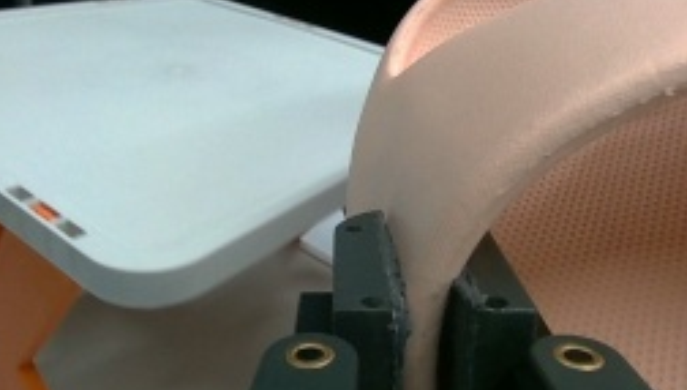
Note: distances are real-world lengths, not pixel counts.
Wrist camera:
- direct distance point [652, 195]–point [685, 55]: 4.9 inches.
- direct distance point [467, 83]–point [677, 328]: 4.8 inches.
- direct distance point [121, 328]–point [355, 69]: 8.4 inches.
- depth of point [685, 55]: 2.9 inches.
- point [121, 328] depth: 14.4 inches.
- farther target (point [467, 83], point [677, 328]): Point [677, 328].
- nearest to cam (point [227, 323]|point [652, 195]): Point [652, 195].
